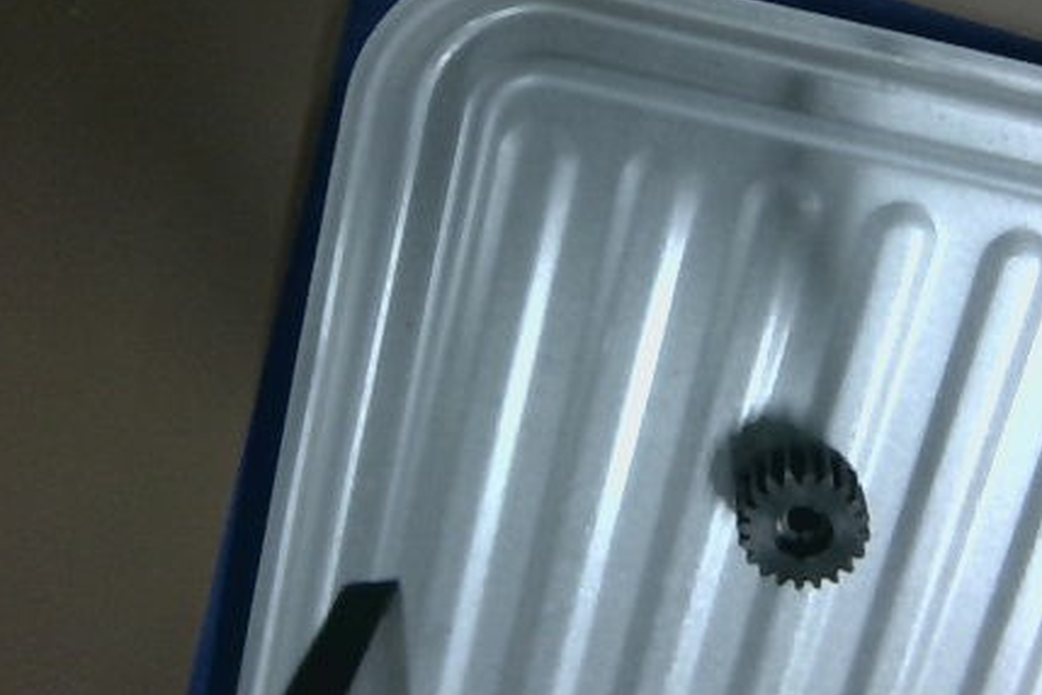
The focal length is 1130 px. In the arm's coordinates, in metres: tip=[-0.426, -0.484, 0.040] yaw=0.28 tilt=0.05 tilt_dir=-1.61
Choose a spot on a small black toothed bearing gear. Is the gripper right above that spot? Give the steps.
Small black toothed bearing gear: pixel (802, 521)
Where the gripper would land: (716, 505)
Gap right in the image: about 0.015 m
Gap up in the image: about 0.000 m
Image right, in the arm's axes = (cos(yaw), sin(yaw)) = (cos(0.28), sin(0.28)) = (0.961, 0.276)
Image up, in the arm's axes = (-sin(yaw), cos(yaw)) = (-0.276, 0.961)
Move = gap right * image right + gap up * image up = 0.015 * (0.961, 0.276) + 0.000 * (-0.276, 0.961) = (0.014, 0.004) m
Goal = tip + move = (-0.426, -0.484) + (0.014, 0.004) = (-0.412, -0.480) m
Length of the move = sqrt(0.014^2 + 0.004^2) = 0.015 m
Lined up (within 0.02 m)? 0.015 < 0.02, so yes
